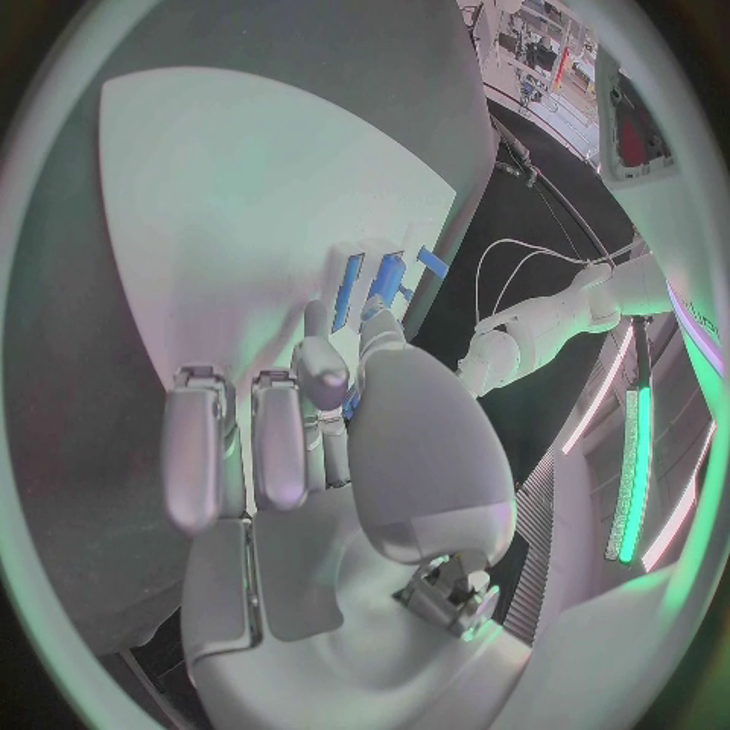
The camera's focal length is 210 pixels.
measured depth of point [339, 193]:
4.0 inches
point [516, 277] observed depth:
21.3 inches
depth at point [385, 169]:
4.7 inches
